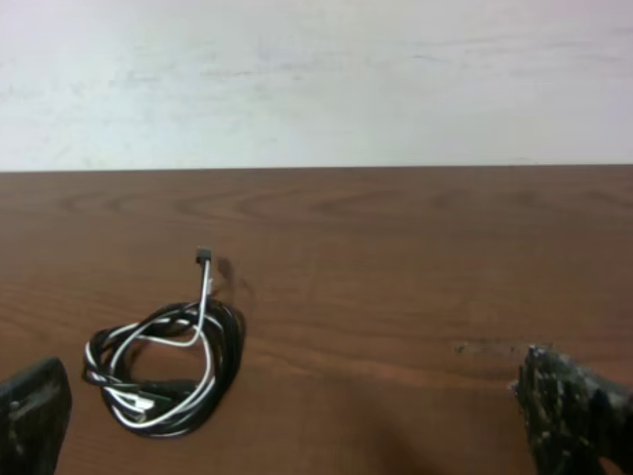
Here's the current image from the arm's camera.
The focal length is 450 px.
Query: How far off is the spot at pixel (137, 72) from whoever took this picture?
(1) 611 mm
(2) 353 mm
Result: 1
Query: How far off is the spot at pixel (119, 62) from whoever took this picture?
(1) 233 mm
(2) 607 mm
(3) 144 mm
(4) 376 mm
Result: 2
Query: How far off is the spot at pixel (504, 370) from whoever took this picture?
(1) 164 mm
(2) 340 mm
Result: 2
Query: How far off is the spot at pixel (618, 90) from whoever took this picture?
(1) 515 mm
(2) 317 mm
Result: 1
